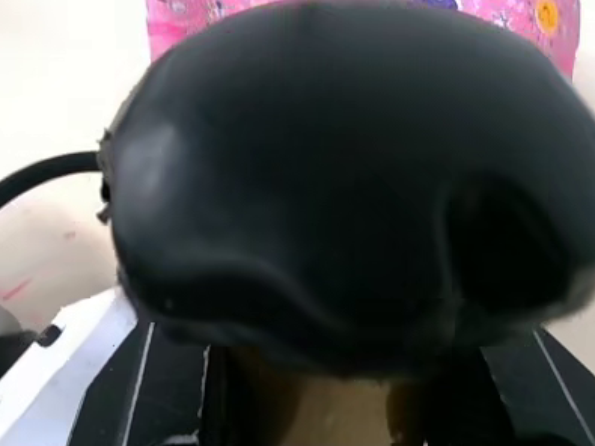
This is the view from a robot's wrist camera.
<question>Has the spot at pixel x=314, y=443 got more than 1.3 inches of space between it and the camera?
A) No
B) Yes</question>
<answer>B</answer>
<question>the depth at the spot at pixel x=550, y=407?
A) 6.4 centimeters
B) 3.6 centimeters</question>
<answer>A</answer>
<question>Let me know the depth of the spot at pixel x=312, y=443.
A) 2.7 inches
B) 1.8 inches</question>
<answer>A</answer>
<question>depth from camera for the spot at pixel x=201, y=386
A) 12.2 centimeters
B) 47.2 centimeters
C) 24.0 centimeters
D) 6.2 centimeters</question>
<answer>D</answer>
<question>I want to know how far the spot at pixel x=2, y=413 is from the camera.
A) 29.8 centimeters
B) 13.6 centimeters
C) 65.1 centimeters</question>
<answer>B</answer>
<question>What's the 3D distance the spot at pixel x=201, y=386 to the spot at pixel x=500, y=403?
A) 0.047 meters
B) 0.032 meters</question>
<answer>B</answer>
